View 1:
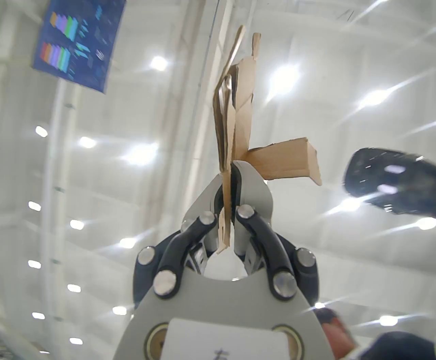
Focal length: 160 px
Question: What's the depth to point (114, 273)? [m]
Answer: 3.81 m

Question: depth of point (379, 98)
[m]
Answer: 2.83 m

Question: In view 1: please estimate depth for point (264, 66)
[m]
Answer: 3.19 m

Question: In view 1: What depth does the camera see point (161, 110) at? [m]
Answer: 3.39 m

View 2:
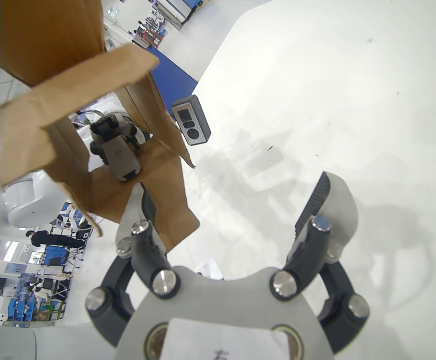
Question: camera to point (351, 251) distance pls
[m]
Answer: 0.16 m

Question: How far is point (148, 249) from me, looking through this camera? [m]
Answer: 0.07 m

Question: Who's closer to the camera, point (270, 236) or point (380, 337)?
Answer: point (380, 337)

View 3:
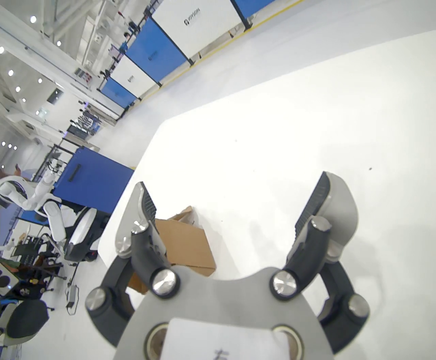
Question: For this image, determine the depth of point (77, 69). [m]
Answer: 4.50 m

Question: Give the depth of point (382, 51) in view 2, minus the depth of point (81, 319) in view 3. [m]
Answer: -1.50 m

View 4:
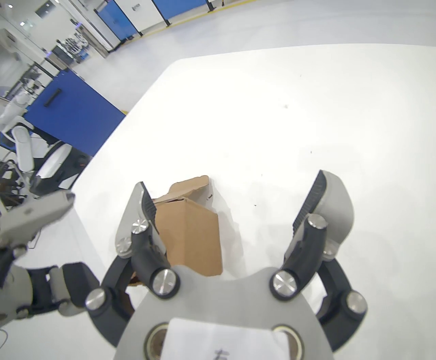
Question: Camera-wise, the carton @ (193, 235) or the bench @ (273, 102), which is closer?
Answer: the carton

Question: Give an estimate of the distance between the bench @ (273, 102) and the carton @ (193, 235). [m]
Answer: 0.28 m

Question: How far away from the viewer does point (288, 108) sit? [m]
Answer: 0.29 m

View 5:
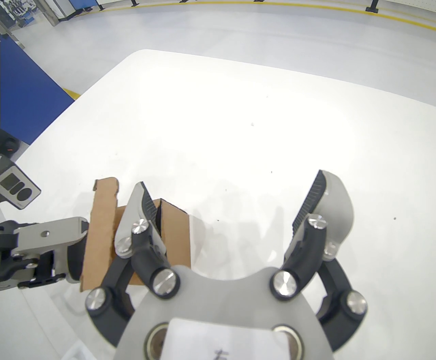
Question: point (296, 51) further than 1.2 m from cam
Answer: yes

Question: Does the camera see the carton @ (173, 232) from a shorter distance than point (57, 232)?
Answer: no

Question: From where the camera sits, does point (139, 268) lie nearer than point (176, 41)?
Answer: yes

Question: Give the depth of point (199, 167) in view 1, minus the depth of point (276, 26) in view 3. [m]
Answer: 1.73 m

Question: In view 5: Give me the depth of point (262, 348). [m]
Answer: 0.04 m

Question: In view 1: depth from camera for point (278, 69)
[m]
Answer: 3.14 m

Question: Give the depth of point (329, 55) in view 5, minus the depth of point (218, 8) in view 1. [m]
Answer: -1.68 m

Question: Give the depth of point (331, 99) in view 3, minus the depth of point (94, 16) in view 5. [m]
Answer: -3.10 m

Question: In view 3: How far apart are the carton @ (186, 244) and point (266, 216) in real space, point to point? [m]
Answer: 0.13 m

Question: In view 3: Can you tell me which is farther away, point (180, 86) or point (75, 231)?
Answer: point (180, 86)

